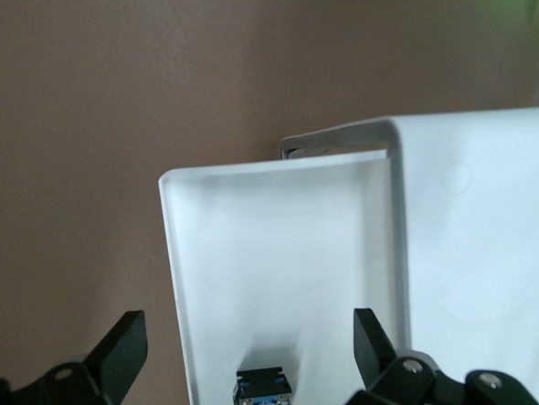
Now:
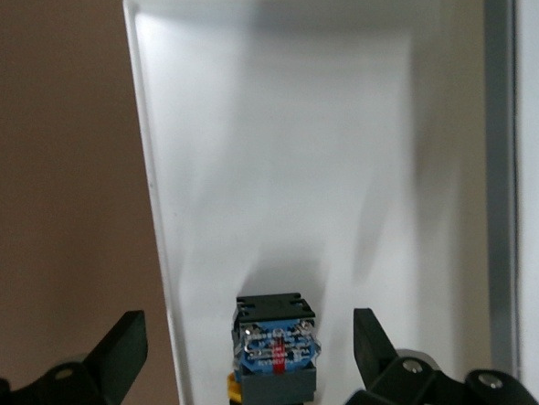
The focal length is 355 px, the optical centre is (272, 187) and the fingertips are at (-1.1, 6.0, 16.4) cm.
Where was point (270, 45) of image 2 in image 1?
[261, 198]
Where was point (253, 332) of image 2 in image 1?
[248, 403]
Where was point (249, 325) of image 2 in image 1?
[246, 400]
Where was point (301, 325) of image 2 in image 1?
[281, 398]
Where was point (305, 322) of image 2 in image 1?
[284, 395]
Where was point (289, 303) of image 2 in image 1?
[273, 378]
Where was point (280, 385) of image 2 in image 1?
out of view
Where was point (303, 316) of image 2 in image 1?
[283, 392]
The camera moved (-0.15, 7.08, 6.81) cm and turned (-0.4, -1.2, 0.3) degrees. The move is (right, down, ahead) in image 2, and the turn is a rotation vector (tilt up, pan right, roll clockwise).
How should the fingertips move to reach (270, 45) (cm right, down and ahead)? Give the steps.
Match in image 1: (261, 198)
Lens distortion: small
With the camera's turn undone = (261, 198) rotated by (0.4, 1.2, -0.3) degrees = (268, 196)
Disparity in y = 196 − 45 = 151 px
Pixels from centre = 196 − 187 = 9 px
Depth = (focal length × move down − pixels from centre × move ahead) ÷ disparity = (355 × 7.08 − 9 × 6.81) ÷ 151 = (2513.4 − 61.29) ÷ 151 = 2452.11 ÷ 151 = 16.2 cm
Right of the camera = (x − centre x) × depth ÷ focal length = (270 − 272) × 16.2 ÷ 355 = -0.1 cm
Down from the camera = (y − centre y) × depth ÷ focal length = (45 − 187) × 16.2 ÷ 355 = -6.5 cm
Offset = (right, down, depth) − fingertips = (-0.1, -6.5, 16.2) − (-1.1, 6.0, 16.4) = (1.0, -12.5, -0.2) cm
If I closed now, would that point be between the fingertips? no
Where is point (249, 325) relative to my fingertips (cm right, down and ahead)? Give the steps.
Match in image 1: (246, 400)
Lens distortion: small
With the camera's turn undone = (246, 400) rotated by (0.4, 1.2, -0.3) degrees = (255, 396)
Disparity in y = 396 − 325 = 71 px
Pixels from centre = 396 − 187 = 209 px
Depth = (focal length × move down − pixels from centre × move ahead) ÷ disparity = (355 × 7.08 − 209 × 6.81) ÷ 71 = (2513.4 − 1423.29) ÷ 71 = 1090.11 ÷ 71 = 15.4 cm
Right of the camera = (x − centre x) × depth ÷ focal length = (249 − 272) × 15.4 ÷ 355 = -1.0 cm
Down from the camera = (y − centre y) × depth ÷ focal length = (325 − 187) × 15.4 ÷ 355 = 6.0 cm
Offset = (right, down, depth) − fingertips = (-1.0, 6.0, 15.4) − (-1.1, 6.0, 16.4) = (0.1, 0.0, -1.0) cm
If I closed now, would that point be between the fingertips? yes
